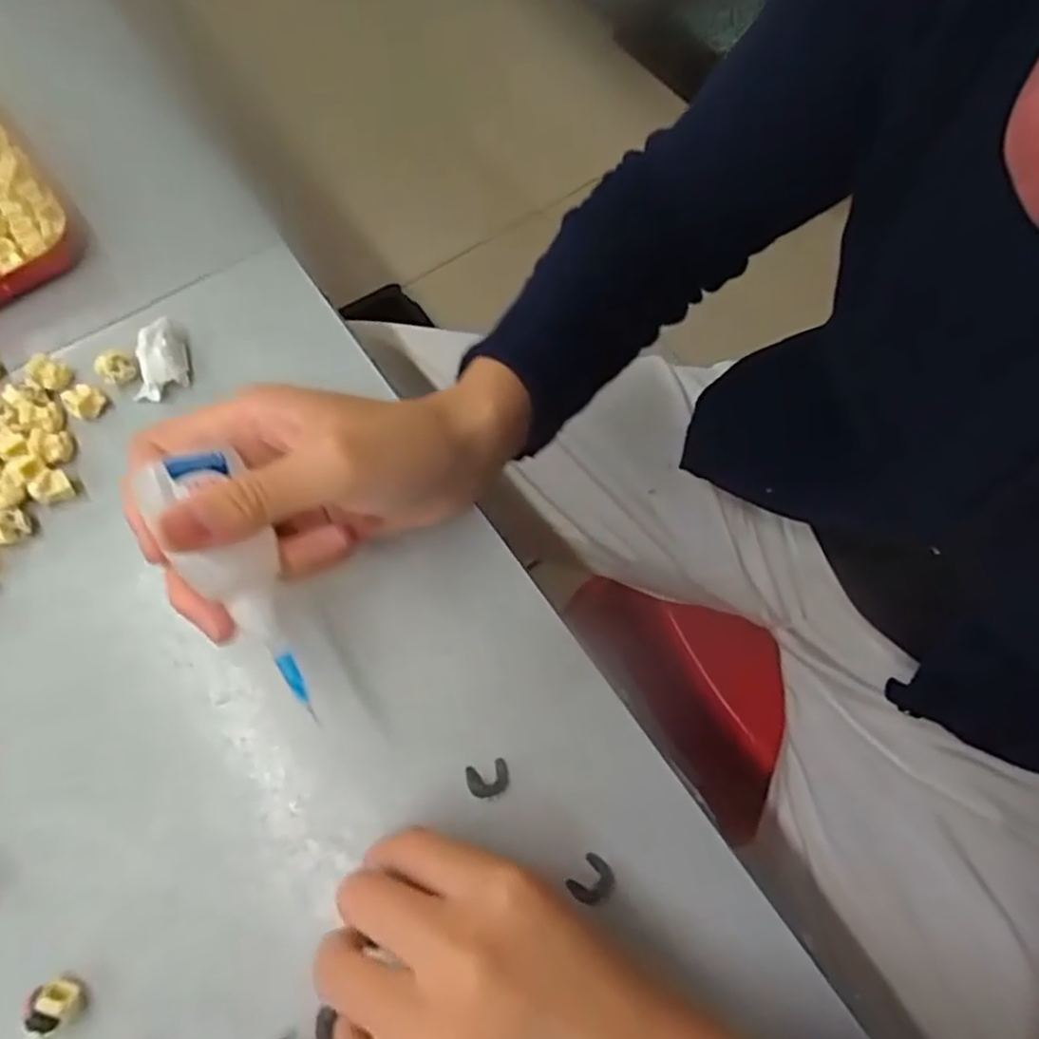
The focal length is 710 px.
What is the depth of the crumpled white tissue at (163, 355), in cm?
33.1
